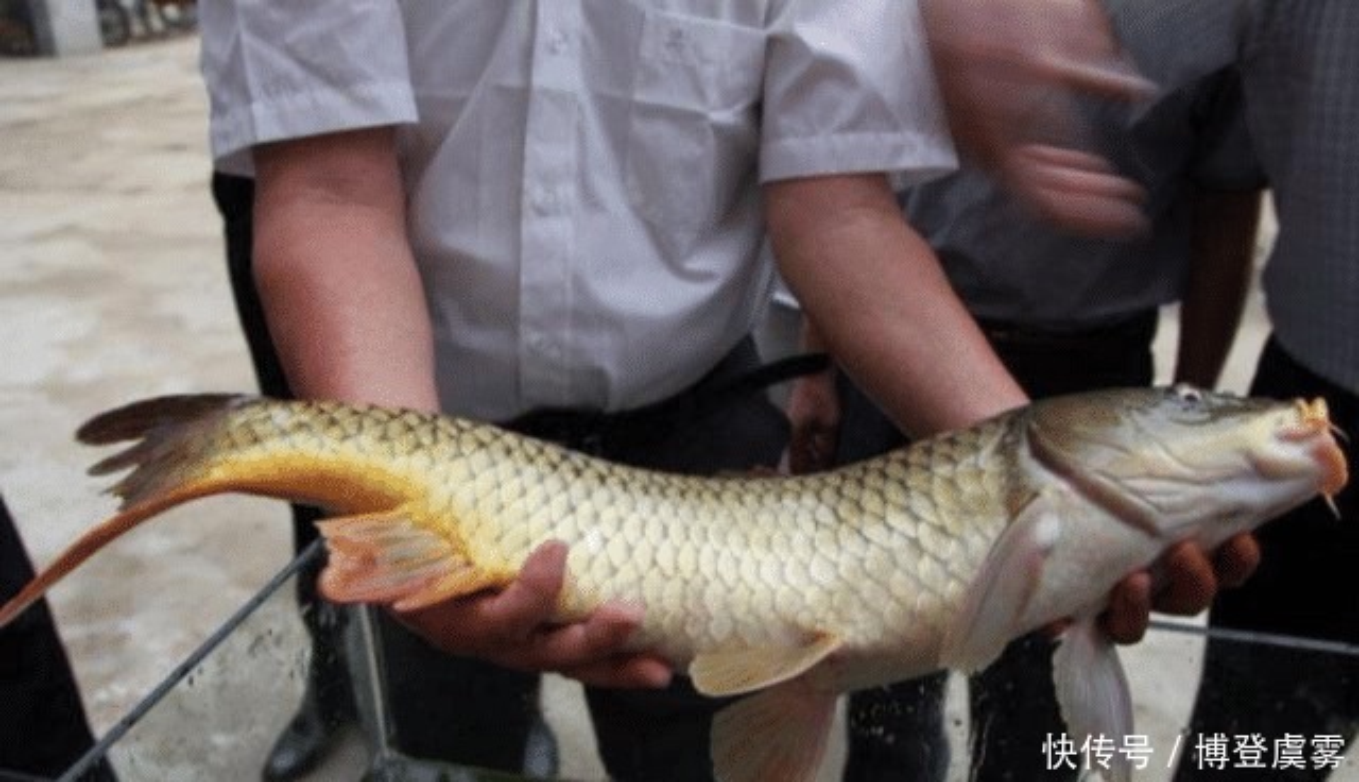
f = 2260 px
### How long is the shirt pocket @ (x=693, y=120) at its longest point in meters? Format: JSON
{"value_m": 0.13}

